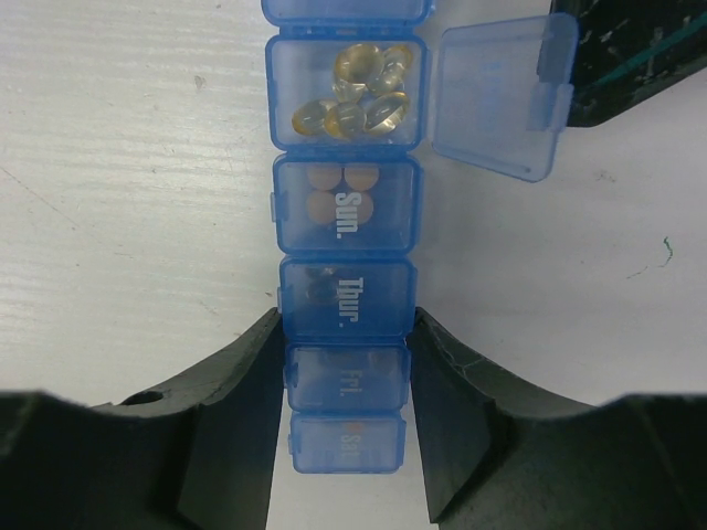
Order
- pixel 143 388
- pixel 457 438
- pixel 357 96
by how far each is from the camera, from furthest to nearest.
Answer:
pixel 143 388 → pixel 357 96 → pixel 457 438

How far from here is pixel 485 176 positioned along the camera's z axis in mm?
133

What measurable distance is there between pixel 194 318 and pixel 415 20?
0.118 meters

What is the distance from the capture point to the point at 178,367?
0.163 meters

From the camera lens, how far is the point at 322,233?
4.58 inches

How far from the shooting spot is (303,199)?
0.370 ft

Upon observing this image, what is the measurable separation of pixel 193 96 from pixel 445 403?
0.351ft

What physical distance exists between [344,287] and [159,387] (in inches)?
2.18

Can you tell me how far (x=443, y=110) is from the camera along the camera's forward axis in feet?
0.367

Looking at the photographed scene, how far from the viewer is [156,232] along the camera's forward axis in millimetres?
141

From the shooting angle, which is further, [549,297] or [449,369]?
[549,297]

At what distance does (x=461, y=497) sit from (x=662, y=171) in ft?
0.383

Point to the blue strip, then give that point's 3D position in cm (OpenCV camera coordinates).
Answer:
[345, 210], at (-0.2, -1.5, 11.4)

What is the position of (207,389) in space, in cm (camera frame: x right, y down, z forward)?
(-2.7, 2.3, 8.0)

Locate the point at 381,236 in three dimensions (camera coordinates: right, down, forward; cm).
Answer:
(0.8, -0.8, 11.7)

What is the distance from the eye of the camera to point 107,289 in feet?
0.491

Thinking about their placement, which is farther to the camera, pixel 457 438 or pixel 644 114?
pixel 644 114

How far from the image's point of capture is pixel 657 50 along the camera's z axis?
72 millimetres
